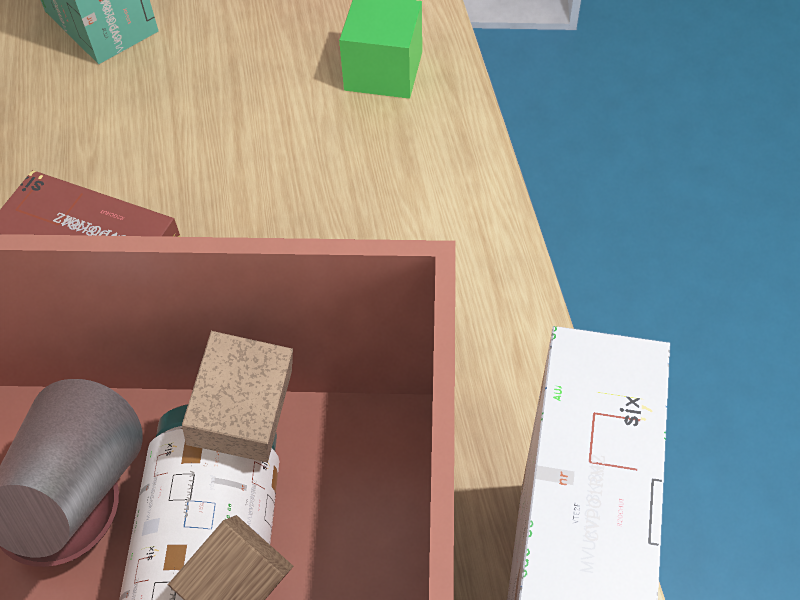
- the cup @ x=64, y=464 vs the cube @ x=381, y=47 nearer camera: The cup.
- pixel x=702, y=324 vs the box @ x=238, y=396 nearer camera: The box @ x=238, y=396.
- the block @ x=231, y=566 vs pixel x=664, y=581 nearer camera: The block @ x=231, y=566.
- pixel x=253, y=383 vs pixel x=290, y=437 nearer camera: Pixel x=253, y=383.
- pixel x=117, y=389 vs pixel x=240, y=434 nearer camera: Pixel x=240, y=434.
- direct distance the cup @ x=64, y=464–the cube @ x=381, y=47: 17.3 inches.
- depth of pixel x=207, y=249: 22.9 inches.
